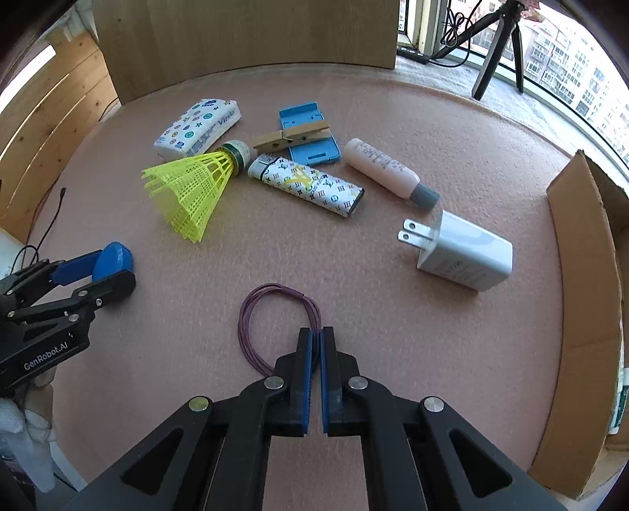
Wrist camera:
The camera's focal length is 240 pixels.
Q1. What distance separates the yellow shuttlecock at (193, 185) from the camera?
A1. about 12.1cm

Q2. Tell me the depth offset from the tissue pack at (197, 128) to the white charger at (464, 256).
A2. about -6.0cm

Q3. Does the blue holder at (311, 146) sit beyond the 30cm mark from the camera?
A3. no

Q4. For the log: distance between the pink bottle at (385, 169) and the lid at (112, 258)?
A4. about 20.7cm

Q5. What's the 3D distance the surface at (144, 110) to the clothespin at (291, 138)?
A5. about 33.6cm

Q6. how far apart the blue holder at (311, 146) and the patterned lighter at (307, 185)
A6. about 4.6cm

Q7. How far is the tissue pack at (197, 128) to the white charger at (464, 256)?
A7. about 21.4cm

